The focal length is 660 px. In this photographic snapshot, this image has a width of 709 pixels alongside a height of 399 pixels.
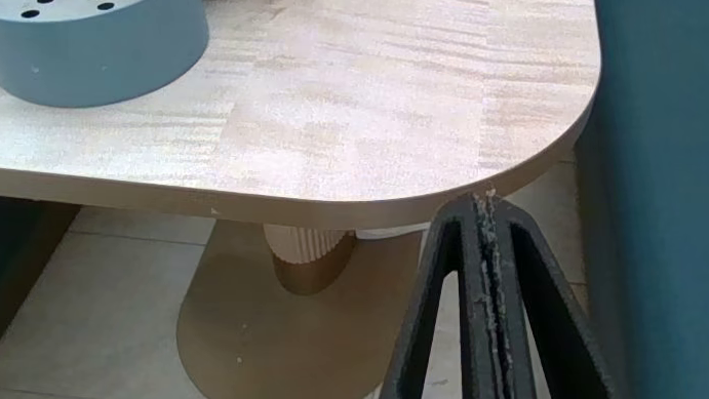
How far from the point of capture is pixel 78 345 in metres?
1.150

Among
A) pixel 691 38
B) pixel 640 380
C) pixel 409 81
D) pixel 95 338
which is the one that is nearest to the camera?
pixel 409 81

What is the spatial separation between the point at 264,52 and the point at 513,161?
16.3 centimetres

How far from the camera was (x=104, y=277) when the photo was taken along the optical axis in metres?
1.246

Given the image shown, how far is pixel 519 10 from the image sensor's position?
0.397 metres

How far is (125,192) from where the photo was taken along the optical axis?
334mm

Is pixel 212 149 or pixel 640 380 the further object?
pixel 640 380

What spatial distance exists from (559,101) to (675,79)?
0.551 metres

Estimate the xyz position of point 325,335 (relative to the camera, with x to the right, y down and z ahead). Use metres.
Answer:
(-0.048, 0.234, 1.127)

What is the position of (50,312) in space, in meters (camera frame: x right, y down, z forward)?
(-0.532, 0.201, 1.201)

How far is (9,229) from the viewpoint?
42.97 inches

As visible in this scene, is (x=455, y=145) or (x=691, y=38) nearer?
(x=455, y=145)

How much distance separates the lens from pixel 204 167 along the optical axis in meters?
0.334

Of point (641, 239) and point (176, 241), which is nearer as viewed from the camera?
point (641, 239)

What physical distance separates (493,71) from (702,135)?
19.16 inches

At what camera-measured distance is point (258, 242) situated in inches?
49.84

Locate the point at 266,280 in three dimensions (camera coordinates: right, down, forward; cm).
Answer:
(-15.7, 14.8, 120.6)

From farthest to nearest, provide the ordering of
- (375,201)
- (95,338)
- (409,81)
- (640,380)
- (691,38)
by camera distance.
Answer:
(95,338), (691,38), (640,380), (409,81), (375,201)

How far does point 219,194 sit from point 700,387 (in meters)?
0.436

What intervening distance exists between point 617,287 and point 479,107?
0.395 metres

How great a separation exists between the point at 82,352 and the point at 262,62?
91.7 cm

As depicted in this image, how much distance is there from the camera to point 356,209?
1.054 ft

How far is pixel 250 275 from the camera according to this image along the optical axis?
3.984ft
